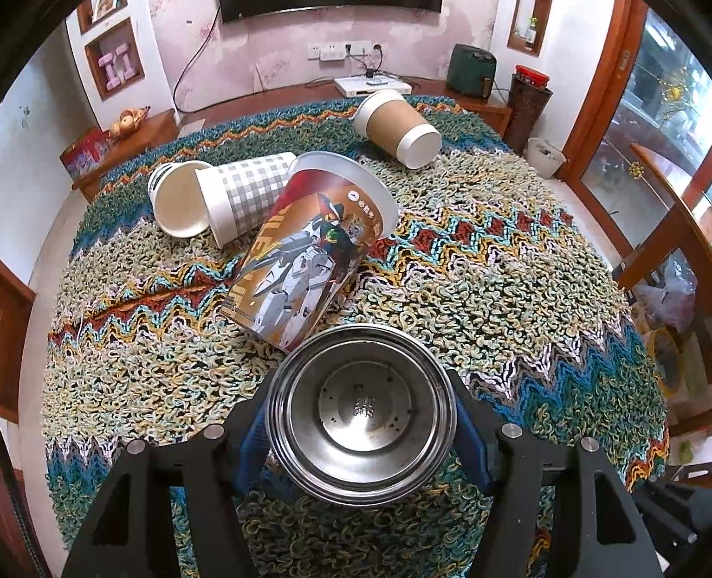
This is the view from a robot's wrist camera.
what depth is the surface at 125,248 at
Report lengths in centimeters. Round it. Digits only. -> 24
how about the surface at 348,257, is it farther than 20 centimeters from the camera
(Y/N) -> N.
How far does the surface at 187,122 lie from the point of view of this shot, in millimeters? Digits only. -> 1070
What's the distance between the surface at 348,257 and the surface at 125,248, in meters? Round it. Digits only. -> 0.27
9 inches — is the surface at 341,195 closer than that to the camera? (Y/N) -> Y.
